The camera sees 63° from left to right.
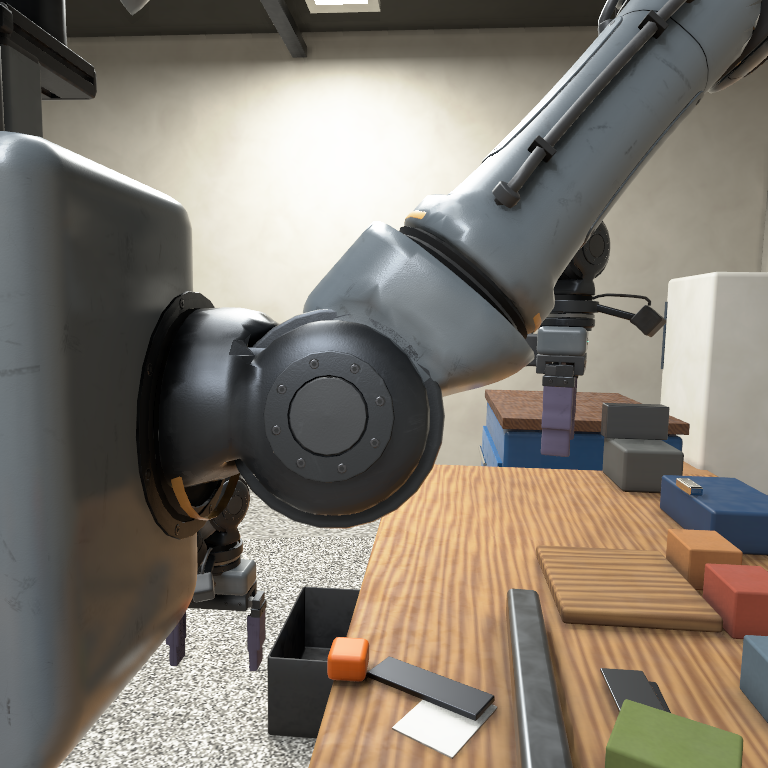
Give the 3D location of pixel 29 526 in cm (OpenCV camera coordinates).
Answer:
(-12.4, 5.0, 21.7)

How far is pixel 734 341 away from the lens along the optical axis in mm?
3466

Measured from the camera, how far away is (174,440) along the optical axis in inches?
11.10

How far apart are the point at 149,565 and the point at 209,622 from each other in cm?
263.8

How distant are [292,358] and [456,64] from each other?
17.204 feet

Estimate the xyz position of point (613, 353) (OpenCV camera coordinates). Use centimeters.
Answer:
(184.1, -24.5, 498.9)

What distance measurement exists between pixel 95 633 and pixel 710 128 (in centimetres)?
559.2

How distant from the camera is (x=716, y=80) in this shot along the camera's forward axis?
341mm

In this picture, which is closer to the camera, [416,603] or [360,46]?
[416,603]

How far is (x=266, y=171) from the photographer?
16.668ft

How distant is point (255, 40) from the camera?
4.978 m

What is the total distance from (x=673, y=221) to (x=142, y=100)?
4377 mm

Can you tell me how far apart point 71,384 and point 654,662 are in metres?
0.892

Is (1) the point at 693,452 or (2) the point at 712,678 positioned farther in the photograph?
(1) the point at 693,452

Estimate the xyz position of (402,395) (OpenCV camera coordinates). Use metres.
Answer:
(0.008, 0.005, 0.280)

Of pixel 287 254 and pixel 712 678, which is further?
pixel 287 254

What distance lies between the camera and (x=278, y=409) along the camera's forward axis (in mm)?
280

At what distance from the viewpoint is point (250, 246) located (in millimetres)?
5158

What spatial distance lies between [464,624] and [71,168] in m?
0.895

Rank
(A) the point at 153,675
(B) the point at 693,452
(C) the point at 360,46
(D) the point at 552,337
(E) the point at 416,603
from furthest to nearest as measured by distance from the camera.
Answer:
(C) the point at 360,46, (B) the point at 693,452, (A) the point at 153,675, (E) the point at 416,603, (D) the point at 552,337

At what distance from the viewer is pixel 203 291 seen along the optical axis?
5.233 metres

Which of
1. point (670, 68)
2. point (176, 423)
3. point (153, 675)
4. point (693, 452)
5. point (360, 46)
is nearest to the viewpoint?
point (176, 423)

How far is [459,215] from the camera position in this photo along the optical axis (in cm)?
29.3
